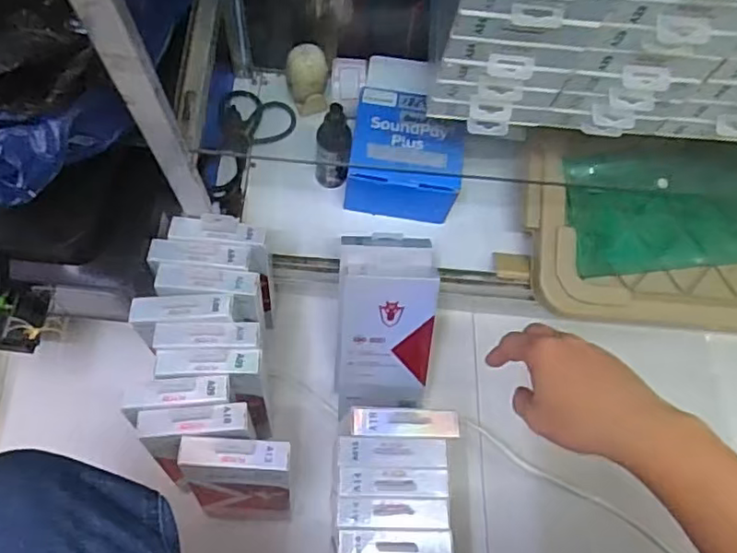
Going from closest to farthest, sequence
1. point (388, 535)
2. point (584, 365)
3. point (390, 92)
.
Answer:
point (584, 365) < point (388, 535) < point (390, 92)

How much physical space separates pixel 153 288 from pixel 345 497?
28.0 cm

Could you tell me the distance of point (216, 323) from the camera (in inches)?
22.84

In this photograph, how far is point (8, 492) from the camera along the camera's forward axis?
365mm

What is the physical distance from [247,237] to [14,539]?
345 millimetres

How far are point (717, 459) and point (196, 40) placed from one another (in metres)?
0.530

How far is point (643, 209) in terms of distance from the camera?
0.732 m

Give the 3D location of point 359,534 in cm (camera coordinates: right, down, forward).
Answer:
(-0.8, 22.5, 52.8)

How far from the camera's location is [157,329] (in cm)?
57.7

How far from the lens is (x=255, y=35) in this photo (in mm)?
855

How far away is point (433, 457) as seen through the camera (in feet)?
1.809

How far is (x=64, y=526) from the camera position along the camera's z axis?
0.367 metres

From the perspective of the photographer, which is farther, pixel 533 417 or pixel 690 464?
pixel 533 417

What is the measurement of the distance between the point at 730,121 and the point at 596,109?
11.2 centimetres

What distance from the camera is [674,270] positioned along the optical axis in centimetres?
73.8

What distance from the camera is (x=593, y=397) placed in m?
0.421

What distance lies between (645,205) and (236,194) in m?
0.492

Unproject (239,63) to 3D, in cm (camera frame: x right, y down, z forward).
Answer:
(-17.0, -28.2, 77.8)

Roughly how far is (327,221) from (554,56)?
369mm

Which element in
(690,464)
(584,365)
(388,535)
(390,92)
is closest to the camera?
(690,464)

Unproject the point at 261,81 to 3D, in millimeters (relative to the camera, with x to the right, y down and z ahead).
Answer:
(-150, -271, 821)

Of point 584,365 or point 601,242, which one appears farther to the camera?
point 601,242

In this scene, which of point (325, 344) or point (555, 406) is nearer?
point (555, 406)
